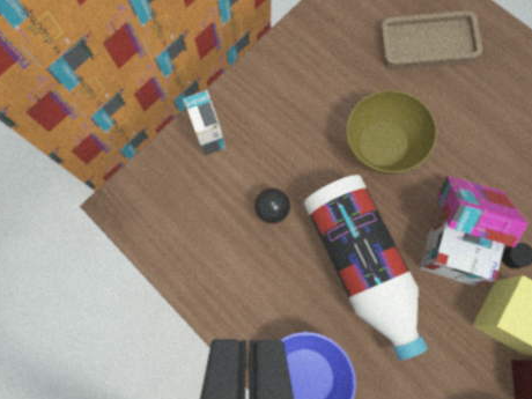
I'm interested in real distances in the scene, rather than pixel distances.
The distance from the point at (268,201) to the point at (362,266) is 118 mm.
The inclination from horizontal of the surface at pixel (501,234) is 38 degrees.
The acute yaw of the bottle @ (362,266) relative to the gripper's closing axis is 66 degrees.
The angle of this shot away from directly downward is 16 degrees.
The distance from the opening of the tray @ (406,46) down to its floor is 8 mm.
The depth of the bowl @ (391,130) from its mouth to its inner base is 36 mm.
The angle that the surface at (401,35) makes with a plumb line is 90 degrees.
